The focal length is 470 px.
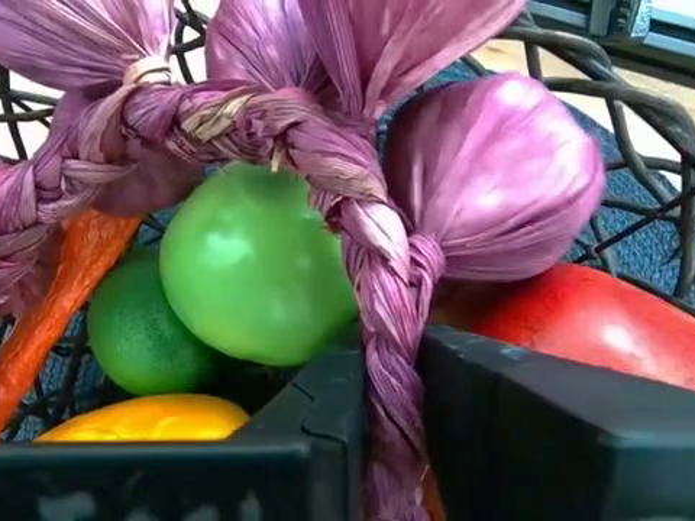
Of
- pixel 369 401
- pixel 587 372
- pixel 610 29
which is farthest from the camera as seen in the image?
pixel 610 29

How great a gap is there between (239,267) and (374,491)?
6.4 cm

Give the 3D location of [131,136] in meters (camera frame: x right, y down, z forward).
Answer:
(-0.053, -0.030, 0.113)

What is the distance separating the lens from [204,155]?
11.1 cm

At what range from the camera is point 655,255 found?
19.3 centimetres

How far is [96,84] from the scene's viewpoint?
0.120 meters

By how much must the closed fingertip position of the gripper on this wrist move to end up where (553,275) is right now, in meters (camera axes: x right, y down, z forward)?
(0.043, -0.015, 0.011)

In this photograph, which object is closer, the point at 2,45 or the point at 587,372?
the point at 587,372

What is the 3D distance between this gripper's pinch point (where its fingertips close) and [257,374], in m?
0.071

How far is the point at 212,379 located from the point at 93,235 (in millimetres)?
62

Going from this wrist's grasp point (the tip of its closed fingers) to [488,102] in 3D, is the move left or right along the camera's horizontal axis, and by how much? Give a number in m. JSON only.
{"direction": "right", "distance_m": 0.024}

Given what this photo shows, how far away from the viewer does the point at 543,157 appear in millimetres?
110

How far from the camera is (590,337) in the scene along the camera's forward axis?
10.6 cm

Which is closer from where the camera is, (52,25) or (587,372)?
(587,372)

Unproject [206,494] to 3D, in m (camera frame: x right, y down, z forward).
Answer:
(-0.010, 0.017, 0.034)

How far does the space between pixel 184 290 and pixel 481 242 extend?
0.080 meters

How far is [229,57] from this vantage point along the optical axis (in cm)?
10.8

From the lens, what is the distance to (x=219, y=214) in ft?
0.414

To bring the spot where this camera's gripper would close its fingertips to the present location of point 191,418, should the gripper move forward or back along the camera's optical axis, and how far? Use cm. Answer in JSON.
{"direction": "forward", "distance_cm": 3.1}

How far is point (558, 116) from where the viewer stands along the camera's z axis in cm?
11.3

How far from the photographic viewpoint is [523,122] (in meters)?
0.111

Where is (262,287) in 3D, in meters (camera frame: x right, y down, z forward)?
(-0.023, 0.007, 0.124)

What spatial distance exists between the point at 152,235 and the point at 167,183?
0.059 m

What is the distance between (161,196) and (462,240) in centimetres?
9.0

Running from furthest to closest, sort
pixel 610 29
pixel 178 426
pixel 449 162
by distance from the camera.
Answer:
pixel 610 29 → pixel 178 426 → pixel 449 162

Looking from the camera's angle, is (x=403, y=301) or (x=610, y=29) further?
(x=610, y=29)

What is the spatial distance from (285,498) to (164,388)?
0.443ft
